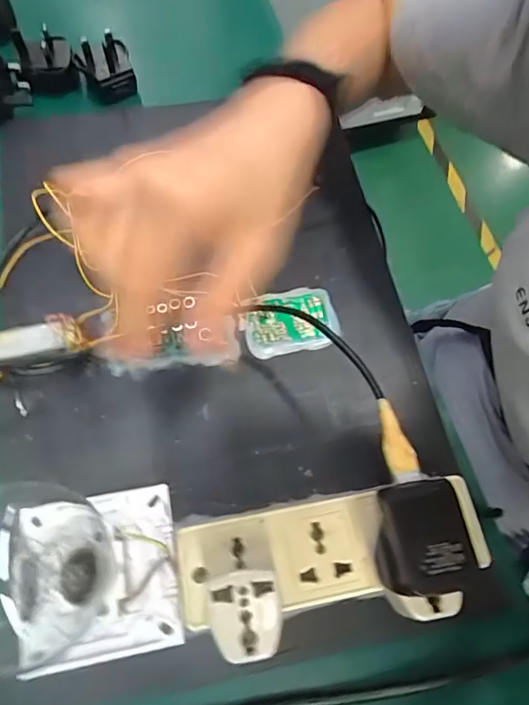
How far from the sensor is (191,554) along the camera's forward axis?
0.859 feet

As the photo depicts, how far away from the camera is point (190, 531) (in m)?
0.266

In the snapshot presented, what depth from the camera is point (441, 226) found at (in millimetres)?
1267

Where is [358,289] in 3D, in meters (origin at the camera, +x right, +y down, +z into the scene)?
(0.072, -0.048, 0.366)

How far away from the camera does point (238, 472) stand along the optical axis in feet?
1.013

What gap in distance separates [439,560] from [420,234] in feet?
3.886

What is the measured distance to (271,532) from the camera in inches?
10.55

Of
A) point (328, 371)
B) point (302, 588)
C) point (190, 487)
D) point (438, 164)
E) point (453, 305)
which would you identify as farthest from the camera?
point (438, 164)

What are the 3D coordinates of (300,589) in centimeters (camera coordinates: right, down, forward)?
(1.9, 12.8, 25.8)

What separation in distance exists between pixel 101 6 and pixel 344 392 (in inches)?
23.41

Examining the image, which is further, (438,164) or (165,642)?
(438,164)

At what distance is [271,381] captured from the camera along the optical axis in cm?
33.4

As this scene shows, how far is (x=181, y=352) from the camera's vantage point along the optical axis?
0.218 meters

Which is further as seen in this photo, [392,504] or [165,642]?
[165,642]

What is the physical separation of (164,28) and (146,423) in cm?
61.5

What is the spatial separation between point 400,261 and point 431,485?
3.704ft

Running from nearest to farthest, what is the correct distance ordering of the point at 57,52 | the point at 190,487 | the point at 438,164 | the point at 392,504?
the point at 392,504 < the point at 190,487 < the point at 57,52 < the point at 438,164

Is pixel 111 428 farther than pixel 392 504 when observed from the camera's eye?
Yes

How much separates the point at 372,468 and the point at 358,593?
7.8 cm

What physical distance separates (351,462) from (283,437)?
0.047 meters

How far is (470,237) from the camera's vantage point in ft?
4.166

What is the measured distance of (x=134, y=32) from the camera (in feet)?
2.145

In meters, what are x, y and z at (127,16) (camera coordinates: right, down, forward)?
(-0.180, -0.441, 0.627)
